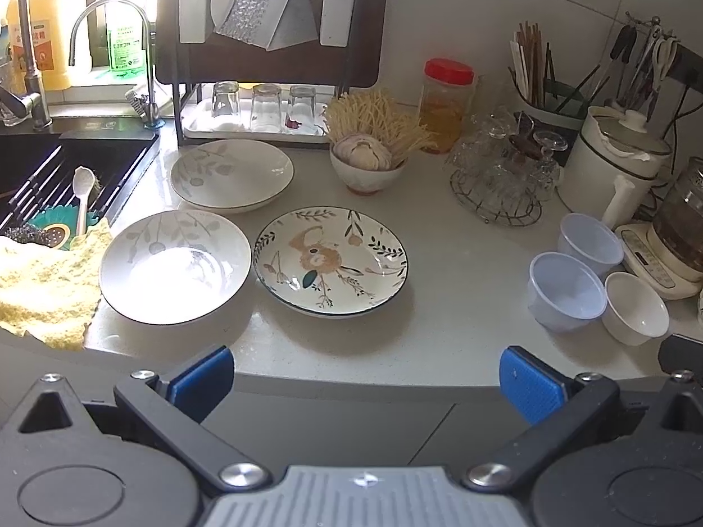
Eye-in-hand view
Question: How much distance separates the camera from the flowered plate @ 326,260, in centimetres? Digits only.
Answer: 52

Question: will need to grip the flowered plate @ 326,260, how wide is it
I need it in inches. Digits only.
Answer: 7

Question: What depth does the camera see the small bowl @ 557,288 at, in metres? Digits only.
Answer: 0.56

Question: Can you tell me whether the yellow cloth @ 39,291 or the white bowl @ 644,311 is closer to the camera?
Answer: yellow cloth

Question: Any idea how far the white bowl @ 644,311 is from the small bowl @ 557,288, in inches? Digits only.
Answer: 6

